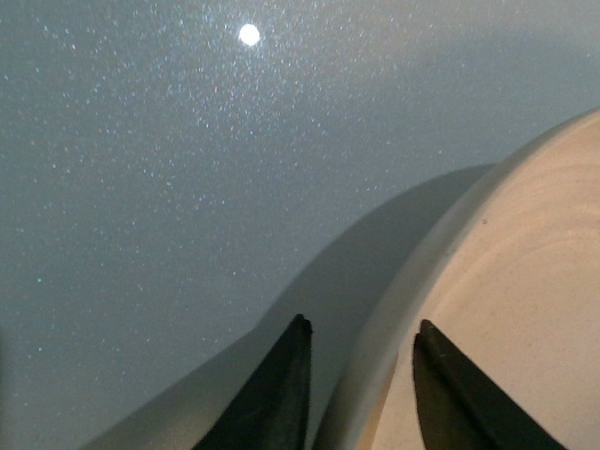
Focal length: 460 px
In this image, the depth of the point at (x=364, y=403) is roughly 3.2 in.
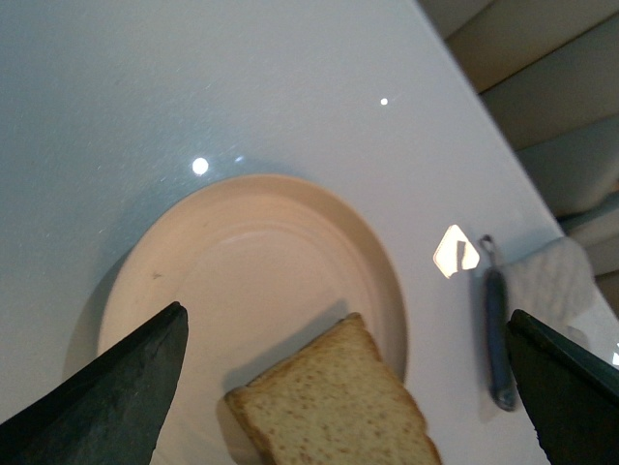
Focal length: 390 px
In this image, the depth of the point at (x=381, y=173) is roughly 15.3 in.
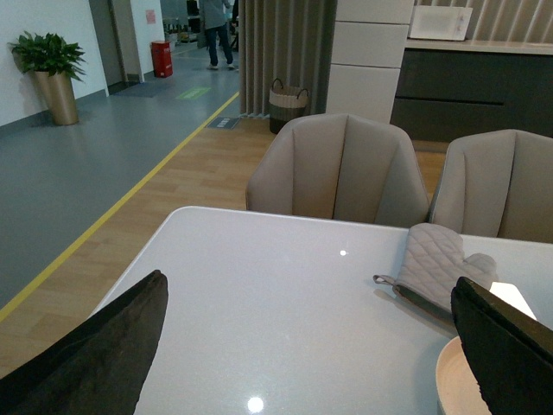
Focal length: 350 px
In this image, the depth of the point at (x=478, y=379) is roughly 3.5 in.
